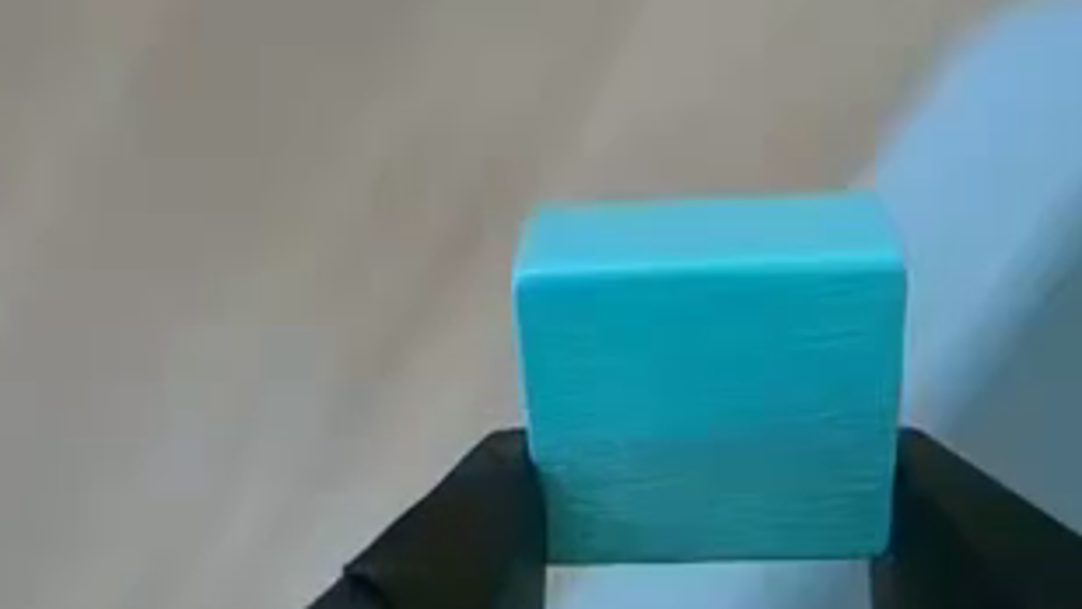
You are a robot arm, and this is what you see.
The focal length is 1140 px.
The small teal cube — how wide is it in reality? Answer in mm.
approx. 29 millimeters

